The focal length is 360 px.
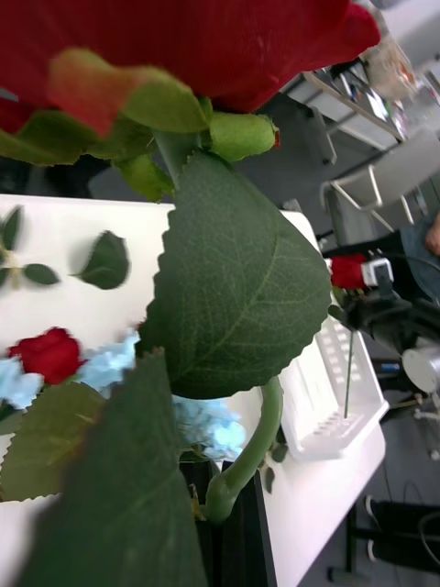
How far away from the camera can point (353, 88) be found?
80.01 inches

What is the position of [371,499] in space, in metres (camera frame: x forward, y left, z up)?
(2.158, -0.932, -1.248)

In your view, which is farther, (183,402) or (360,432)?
(360,432)

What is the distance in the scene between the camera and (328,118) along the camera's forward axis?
141.82 inches

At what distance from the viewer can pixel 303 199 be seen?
2.759 meters

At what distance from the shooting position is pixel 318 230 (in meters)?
2.743

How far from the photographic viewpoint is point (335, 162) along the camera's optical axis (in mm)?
3460

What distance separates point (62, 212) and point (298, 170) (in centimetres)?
264.1

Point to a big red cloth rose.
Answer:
[184,38]

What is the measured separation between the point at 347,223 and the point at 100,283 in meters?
1.695

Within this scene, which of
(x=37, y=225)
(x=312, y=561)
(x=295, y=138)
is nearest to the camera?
(x=37, y=225)

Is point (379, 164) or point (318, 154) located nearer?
point (379, 164)

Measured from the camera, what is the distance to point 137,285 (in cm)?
58.1

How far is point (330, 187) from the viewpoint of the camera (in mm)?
2052

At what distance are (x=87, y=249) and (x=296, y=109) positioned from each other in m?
3.262

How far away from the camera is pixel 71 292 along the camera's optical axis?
1.642 feet

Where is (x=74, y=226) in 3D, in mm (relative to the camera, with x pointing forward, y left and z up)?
(533, 213, 101)

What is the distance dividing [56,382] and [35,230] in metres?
0.218
